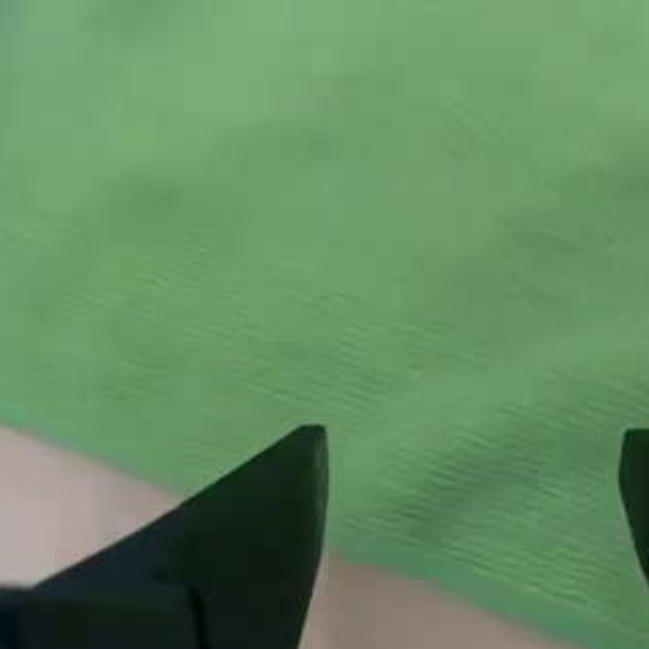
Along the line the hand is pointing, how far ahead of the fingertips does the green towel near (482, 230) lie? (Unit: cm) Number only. 4.5
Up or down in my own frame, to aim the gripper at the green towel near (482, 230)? up
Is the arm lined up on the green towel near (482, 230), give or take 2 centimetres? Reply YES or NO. NO.
